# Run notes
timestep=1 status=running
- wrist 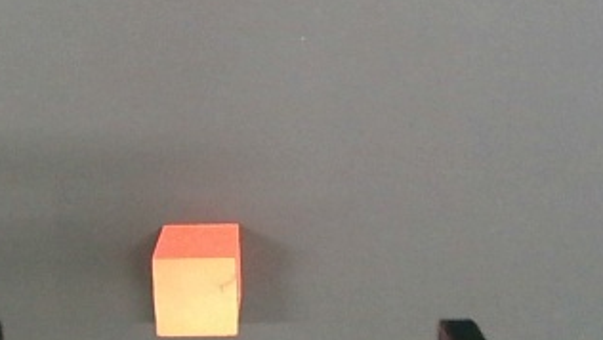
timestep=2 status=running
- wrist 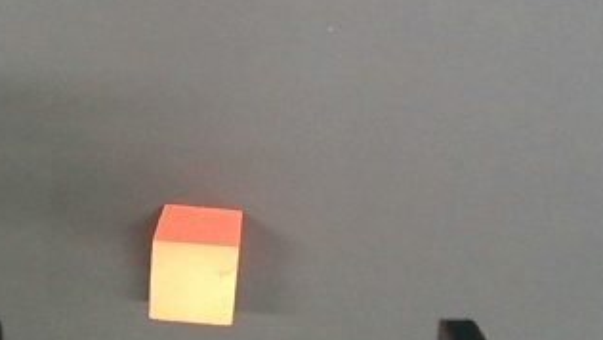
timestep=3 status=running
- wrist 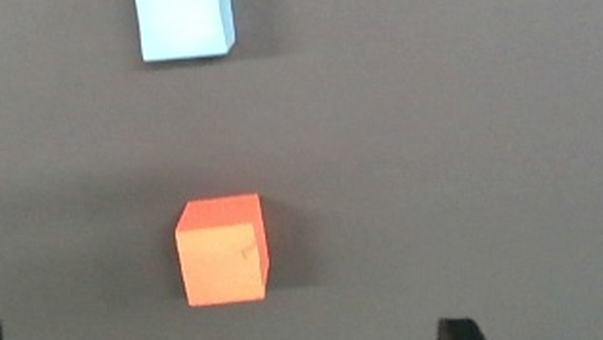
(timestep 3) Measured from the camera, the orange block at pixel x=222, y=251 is 55.9 centimeters away.
